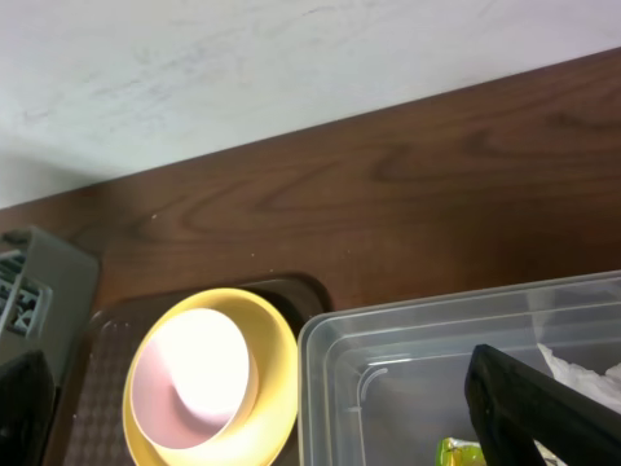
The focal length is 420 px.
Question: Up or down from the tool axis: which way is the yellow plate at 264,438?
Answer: down

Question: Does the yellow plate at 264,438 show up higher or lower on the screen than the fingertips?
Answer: lower

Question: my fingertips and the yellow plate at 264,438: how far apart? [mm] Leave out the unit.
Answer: 280

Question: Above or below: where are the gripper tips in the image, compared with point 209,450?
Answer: above

